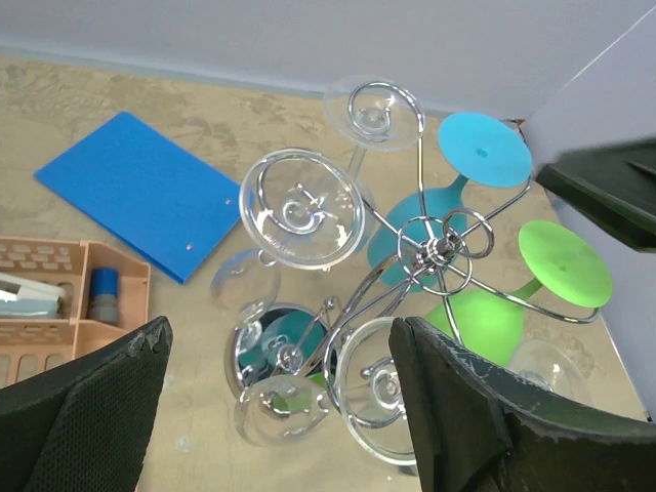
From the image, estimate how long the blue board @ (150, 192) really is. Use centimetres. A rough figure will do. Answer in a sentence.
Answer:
The longest measurement of the blue board @ (150, 192) is around 22cm.
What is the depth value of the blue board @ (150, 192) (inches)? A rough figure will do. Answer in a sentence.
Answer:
In camera coordinates, the blue board @ (150, 192) has a depth of 23in.
